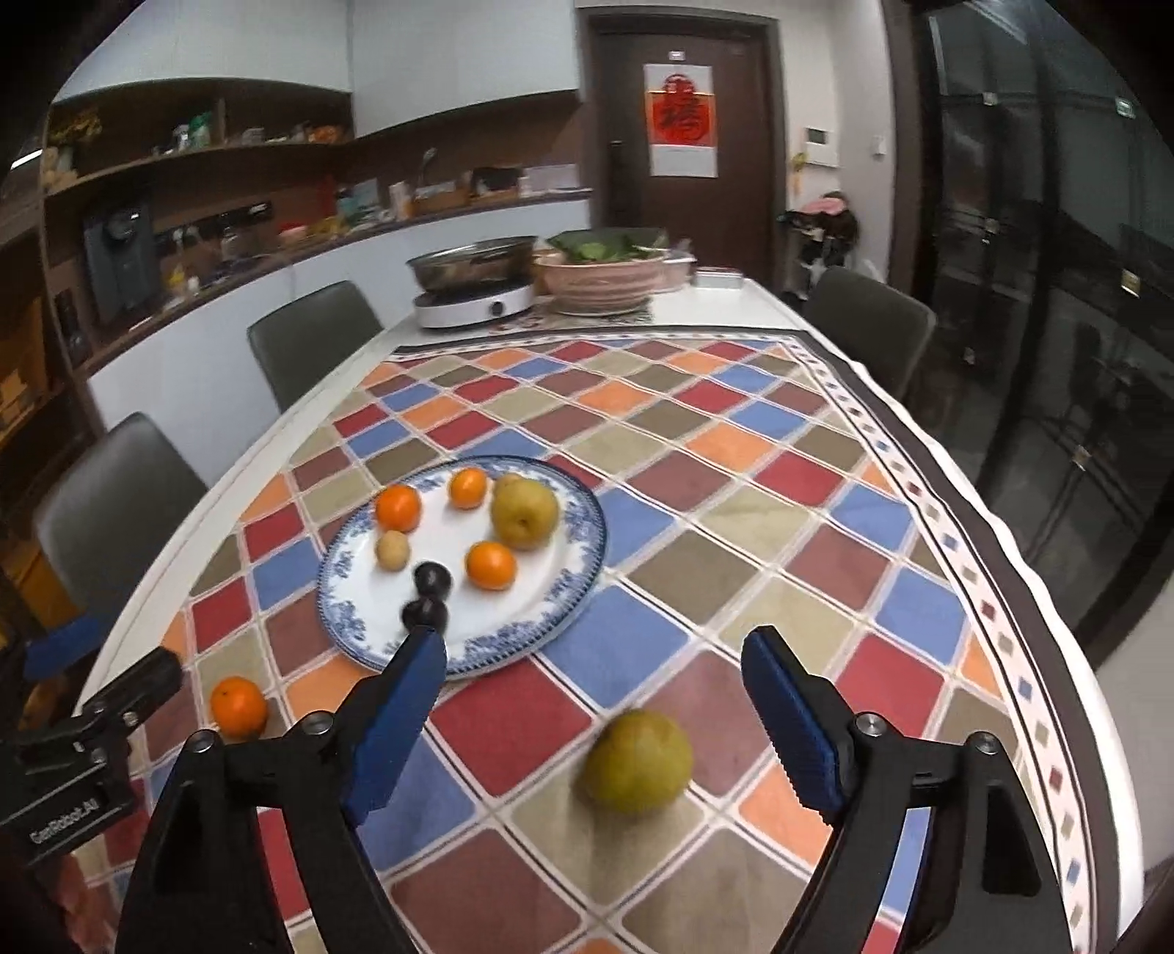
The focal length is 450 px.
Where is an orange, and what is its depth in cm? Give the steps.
Position in the image: (491, 564)
Opposite edges: (465, 565), (516, 565)
Span in the image = 516 - 465 = 51 px
True span ≈ 3.3 cm
Depth = focal length · true span / span in the image = 450 · 3.3 / 51 = 29.1 cm
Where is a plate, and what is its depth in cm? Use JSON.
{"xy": [360, 597], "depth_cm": 28.1}
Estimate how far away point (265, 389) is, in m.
1.00
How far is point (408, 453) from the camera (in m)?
0.44
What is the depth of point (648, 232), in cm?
115.9
